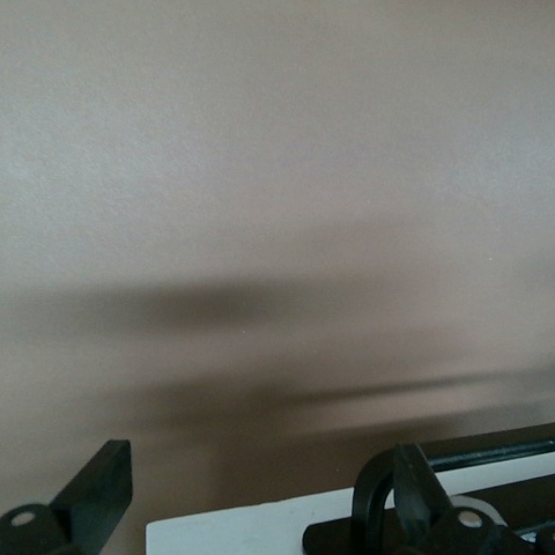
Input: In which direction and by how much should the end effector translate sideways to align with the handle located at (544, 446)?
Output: Roughly 11.7 cm to the right for the handle located at (544, 446).
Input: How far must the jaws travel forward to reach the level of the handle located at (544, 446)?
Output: Roughly 2.4 cm ahead of the tips.
